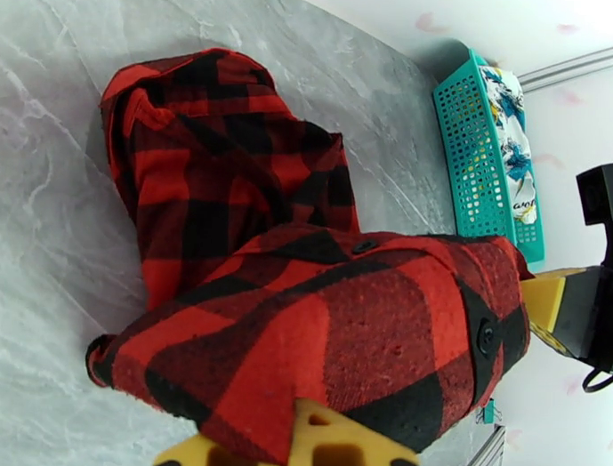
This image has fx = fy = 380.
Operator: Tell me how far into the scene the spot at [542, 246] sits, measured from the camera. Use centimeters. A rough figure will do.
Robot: 61cm
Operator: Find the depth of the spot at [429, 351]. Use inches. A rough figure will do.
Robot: 4in
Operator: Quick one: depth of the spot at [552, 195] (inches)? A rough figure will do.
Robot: 24in
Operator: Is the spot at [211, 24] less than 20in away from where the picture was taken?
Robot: Yes
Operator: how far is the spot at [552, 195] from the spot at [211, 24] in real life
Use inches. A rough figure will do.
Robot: 27in
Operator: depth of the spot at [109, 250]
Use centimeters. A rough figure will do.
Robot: 21cm
